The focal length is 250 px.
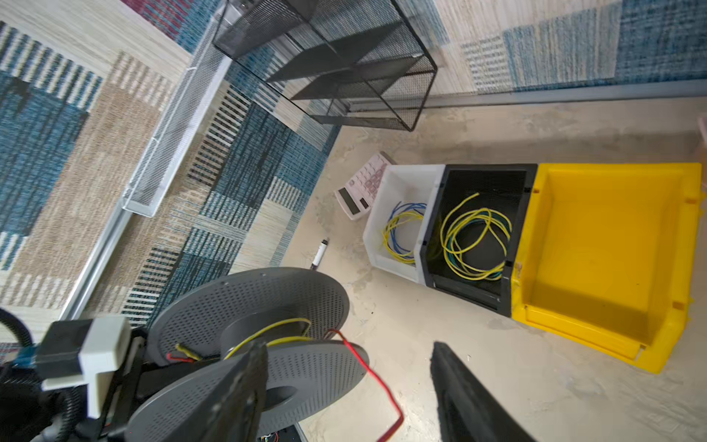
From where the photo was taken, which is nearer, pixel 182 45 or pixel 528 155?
pixel 528 155

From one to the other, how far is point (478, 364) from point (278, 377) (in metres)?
0.294

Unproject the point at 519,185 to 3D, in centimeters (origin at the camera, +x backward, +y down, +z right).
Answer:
(-34.2, -4.1, 23.3)

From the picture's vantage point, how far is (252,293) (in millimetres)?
221

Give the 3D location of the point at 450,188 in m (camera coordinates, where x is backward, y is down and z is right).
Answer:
(-0.391, -0.044, 0.159)

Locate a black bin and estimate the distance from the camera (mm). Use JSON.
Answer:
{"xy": [435, 214], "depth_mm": 378}

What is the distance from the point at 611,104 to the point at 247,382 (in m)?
0.514

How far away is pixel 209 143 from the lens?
64.0 cm

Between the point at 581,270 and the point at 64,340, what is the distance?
0.518 metres

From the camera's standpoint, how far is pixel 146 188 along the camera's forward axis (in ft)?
1.691

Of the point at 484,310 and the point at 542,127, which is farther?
the point at 542,127

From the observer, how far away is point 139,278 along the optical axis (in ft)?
2.035

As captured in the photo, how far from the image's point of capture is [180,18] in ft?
1.795

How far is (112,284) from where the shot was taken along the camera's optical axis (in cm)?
59.0

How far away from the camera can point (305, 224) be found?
2.444 feet

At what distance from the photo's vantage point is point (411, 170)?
1.455 ft

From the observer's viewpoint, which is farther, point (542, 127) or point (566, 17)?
point (542, 127)

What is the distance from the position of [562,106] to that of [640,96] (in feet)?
0.265
